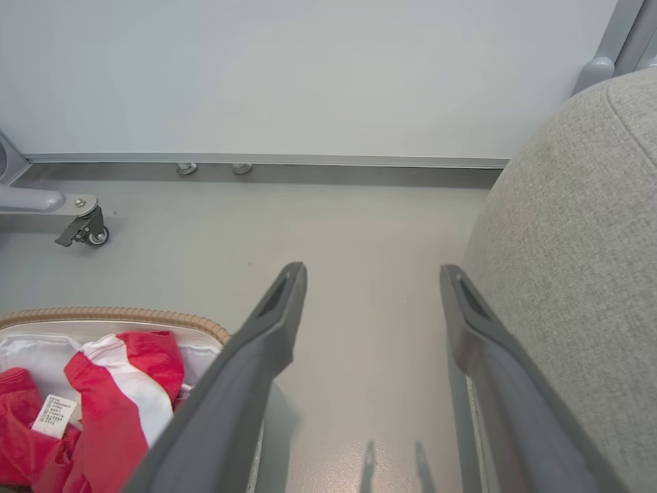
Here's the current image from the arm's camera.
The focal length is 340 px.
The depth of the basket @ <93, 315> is 325 millimeters.
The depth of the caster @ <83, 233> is 550 millimeters.
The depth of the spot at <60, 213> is 543 millimeters.
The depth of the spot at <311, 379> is 406 millimeters.
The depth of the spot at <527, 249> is 180 millimeters.
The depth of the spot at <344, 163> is 559 millimeters.
